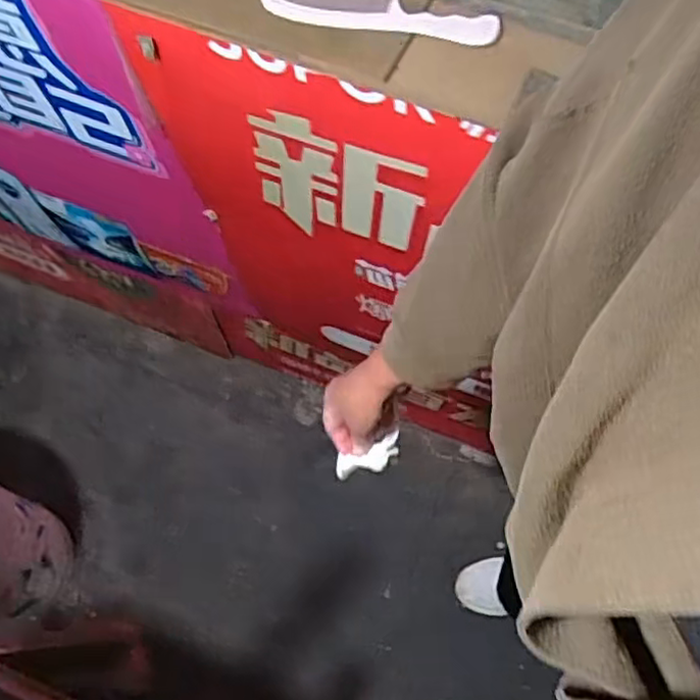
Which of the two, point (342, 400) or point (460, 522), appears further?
point (460, 522)

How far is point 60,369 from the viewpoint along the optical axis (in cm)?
159.0

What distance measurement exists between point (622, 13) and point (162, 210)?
0.819m

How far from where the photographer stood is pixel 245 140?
761 millimetres

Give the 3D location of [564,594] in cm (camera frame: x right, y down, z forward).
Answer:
(8.4, 9.5, 25.2)

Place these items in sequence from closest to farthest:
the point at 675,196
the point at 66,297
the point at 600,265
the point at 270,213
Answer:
1. the point at 675,196
2. the point at 600,265
3. the point at 270,213
4. the point at 66,297

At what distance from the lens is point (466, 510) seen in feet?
4.354

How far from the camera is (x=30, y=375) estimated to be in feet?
5.191

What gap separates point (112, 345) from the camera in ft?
5.213

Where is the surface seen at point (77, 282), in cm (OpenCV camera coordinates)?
(-56.6, -14.2, 151.6)

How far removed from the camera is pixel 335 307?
1058 millimetres

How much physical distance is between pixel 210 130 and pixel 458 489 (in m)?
0.863

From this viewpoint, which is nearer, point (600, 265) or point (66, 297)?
point (600, 265)

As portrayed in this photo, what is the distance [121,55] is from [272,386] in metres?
0.870

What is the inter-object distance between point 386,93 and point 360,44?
0.045m

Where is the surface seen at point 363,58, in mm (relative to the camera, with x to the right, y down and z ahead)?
(15, -248, 583)

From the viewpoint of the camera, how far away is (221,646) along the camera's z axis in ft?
4.155

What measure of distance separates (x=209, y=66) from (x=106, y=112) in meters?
0.224

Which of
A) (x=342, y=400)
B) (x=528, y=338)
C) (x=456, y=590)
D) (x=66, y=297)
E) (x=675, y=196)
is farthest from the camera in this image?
(x=66, y=297)

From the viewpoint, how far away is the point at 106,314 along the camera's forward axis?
1.597m

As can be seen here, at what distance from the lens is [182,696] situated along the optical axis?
133.9 cm

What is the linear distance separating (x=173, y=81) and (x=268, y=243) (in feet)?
0.893
